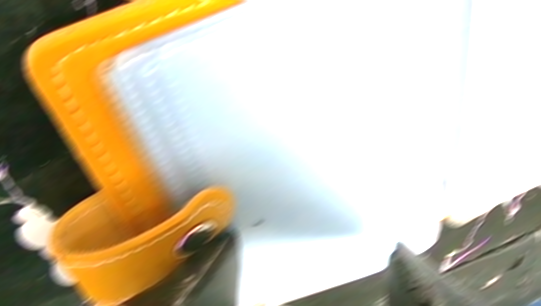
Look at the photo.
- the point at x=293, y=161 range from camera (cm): 13.2
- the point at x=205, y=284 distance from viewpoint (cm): 10.9
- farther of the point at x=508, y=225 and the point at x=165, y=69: point at x=508, y=225
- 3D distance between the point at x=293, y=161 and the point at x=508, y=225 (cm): 11.8
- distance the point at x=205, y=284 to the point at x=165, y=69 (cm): 3.9
